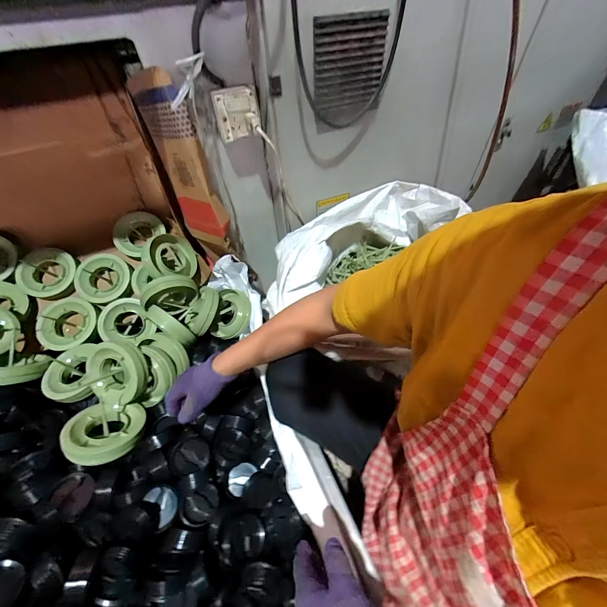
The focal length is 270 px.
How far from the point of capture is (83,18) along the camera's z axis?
0.371 metres

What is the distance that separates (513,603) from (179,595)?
1.550 feet

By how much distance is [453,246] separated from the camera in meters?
0.209

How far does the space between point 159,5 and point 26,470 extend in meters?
0.751

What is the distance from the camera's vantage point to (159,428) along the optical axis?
568 mm

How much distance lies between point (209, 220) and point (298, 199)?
0.249 m

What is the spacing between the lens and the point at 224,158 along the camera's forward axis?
0.603 meters

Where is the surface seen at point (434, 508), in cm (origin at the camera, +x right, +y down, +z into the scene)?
(12.9, 20.2, 26.4)

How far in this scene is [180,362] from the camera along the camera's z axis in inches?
24.62

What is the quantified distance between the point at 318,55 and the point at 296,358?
53.7 centimetres

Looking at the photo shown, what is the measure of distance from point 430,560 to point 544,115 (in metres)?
1.155

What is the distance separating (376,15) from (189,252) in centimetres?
63.1

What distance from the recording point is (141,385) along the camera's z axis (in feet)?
1.869

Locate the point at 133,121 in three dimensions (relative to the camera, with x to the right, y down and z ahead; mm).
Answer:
(-505, -539, 797)

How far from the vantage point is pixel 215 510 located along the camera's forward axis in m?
0.486

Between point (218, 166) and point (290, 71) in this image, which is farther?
point (218, 166)

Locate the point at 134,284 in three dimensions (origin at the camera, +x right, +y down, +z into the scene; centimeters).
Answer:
(-46.7, -5.2, 74.0)

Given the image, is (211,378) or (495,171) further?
(495,171)

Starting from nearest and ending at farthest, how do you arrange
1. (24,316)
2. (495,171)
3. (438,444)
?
(438,444)
(24,316)
(495,171)

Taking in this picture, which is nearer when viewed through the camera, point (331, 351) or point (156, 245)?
point (331, 351)

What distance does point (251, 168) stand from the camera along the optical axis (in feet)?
2.071

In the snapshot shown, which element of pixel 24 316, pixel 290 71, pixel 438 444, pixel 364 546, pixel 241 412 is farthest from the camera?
pixel 24 316

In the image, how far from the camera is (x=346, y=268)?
701mm
